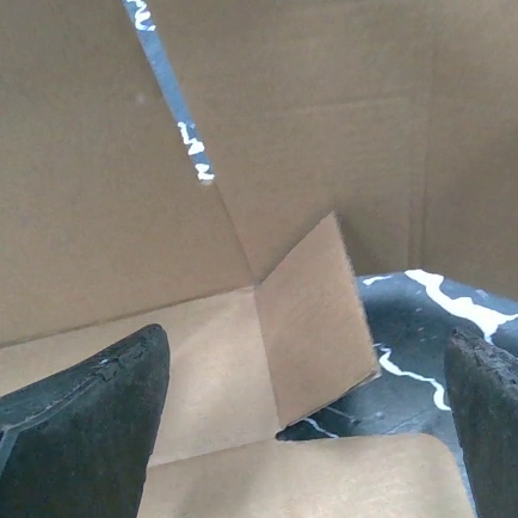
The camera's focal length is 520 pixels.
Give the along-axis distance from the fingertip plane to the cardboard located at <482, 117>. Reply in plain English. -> Projected onto the approach axis, the distance from the fingertips to the cardboard located at <482, 117> comes to 3.1cm.
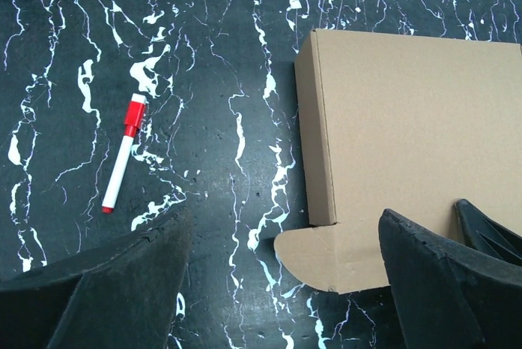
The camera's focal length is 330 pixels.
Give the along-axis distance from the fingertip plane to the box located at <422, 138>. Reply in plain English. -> Projected onto the approach axis, the distance from the fingertips to the box located at <422, 138> comes to 14.4cm.
